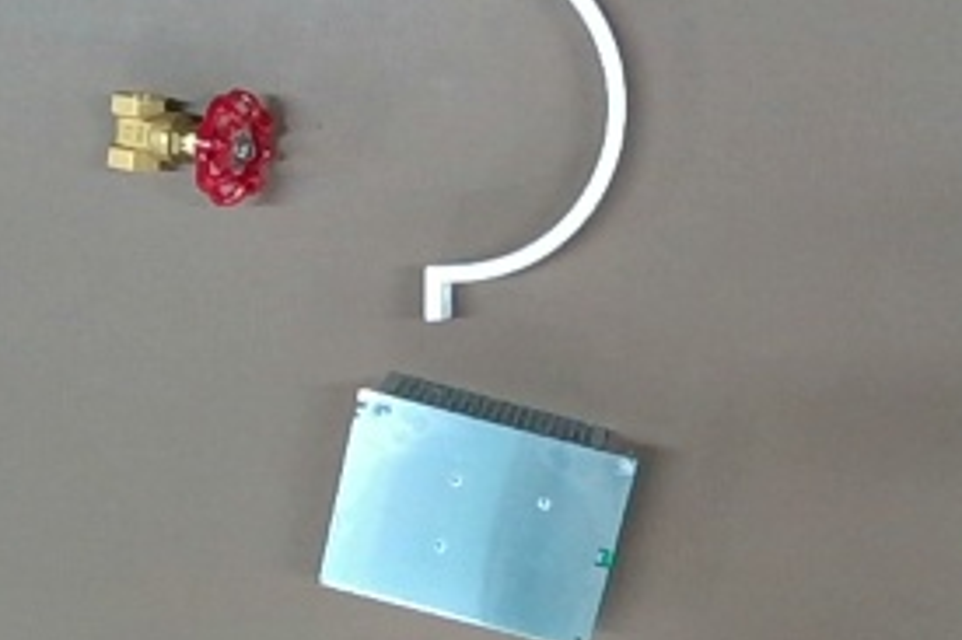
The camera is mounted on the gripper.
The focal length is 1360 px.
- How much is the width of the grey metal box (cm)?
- 12.8 centimetres
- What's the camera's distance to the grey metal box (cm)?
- 61.9 centimetres or so.
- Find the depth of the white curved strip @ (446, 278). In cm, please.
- 61.5 centimetres from the camera.
